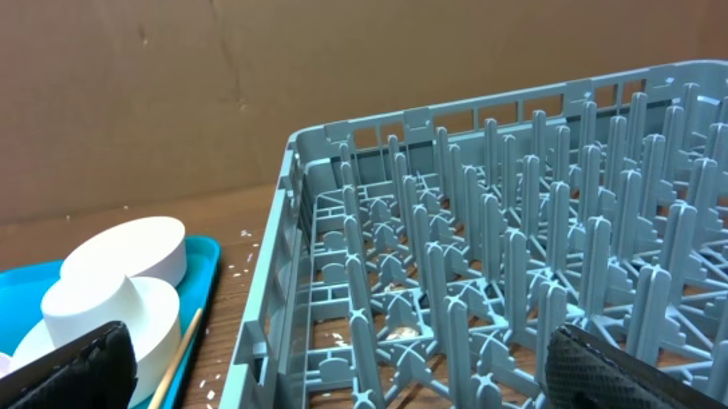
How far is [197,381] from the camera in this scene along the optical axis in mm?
327

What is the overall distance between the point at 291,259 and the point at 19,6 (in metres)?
0.509

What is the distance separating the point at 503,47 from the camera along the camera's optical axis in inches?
21.96

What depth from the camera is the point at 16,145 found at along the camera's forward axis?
592 millimetres

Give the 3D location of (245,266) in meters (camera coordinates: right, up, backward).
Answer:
(-0.125, -0.066, -0.455)

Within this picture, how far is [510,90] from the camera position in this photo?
58.5 centimetres

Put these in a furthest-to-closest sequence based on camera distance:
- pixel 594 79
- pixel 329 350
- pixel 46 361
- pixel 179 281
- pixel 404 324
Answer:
pixel 594 79
pixel 179 281
pixel 404 324
pixel 329 350
pixel 46 361

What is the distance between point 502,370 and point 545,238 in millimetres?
167

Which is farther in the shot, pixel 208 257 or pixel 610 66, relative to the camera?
pixel 610 66

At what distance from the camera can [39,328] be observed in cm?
32.2

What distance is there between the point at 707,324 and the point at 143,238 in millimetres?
482

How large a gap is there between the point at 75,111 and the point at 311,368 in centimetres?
51.2

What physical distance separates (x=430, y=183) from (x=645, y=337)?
0.286m

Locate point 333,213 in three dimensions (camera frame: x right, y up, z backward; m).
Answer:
(-0.034, -0.010, -0.488)

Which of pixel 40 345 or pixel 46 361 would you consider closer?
pixel 46 361

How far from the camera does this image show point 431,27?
0.543m

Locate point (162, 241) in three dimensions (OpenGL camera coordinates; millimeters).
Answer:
(-203, -37, -428)

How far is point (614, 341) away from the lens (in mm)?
299

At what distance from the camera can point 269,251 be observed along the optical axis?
28.3 centimetres

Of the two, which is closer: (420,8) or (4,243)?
(420,8)

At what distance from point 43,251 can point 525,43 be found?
689 millimetres

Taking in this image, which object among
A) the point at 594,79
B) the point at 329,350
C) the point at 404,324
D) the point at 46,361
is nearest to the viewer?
the point at 46,361

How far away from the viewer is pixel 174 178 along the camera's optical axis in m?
0.626
